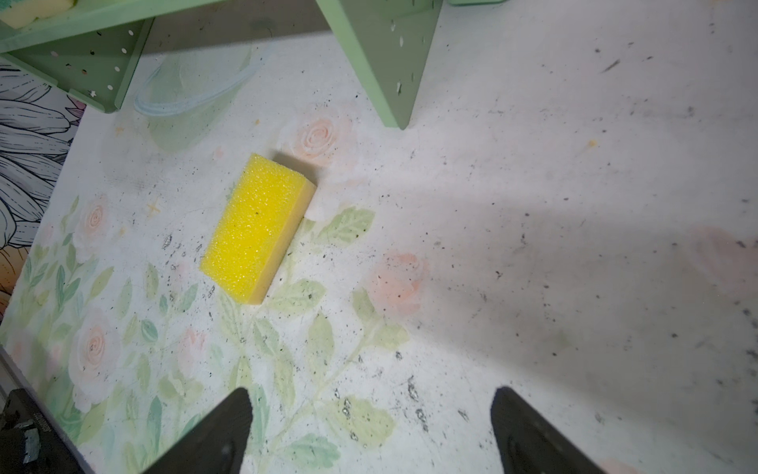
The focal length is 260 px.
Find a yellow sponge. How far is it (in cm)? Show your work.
Pixel: (272, 194)
Opposite edges: (226, 292), (285, 167)
Size in pixels = √((285 - 226)² + (292 - 167)²) = 138 px
True size ≈ 11.5 cm
Depth = focal length × true size / size in pixels = 260 × 11.5 / 138 = 21.7 cm
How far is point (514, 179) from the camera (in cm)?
18.0
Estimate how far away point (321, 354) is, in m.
0.211
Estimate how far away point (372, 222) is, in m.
0.215
